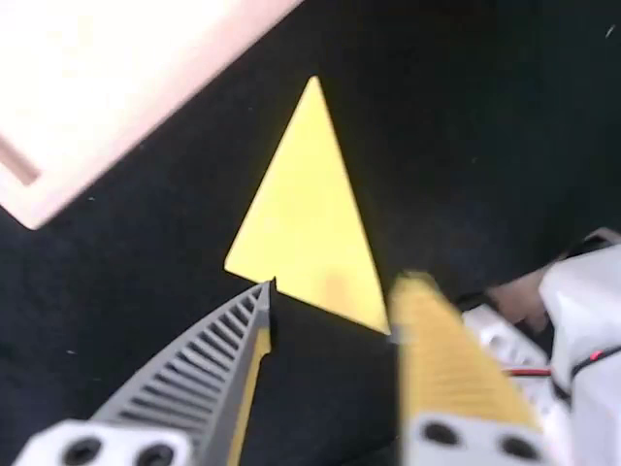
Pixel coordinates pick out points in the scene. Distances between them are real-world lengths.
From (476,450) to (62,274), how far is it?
13.6cm

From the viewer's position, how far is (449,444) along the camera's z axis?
0.242ft

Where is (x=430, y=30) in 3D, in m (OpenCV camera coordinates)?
(0.042, -0.064, 0.144)

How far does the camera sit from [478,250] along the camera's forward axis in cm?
16.6

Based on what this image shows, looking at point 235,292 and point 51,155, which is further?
point 235,292

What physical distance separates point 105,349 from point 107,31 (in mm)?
106

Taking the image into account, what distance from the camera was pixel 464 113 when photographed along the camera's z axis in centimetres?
15.2

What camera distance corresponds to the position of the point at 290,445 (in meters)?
0.179

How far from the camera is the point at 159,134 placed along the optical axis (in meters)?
0.142

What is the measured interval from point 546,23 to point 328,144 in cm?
8.3

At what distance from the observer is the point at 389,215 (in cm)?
15.9

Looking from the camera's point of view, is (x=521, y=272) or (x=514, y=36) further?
(x=521, y=272)

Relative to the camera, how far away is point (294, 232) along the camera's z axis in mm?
156

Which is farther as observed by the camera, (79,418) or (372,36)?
(79,418)

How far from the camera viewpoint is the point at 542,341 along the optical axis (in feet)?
0.593

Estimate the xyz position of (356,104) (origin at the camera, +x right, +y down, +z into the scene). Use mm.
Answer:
(19, -41, 147)

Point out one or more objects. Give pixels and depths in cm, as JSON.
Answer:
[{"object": "tray", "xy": [88, 87], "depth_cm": 13.5}, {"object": "yellow triangle", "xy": [306, 218], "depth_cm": 15.5}]
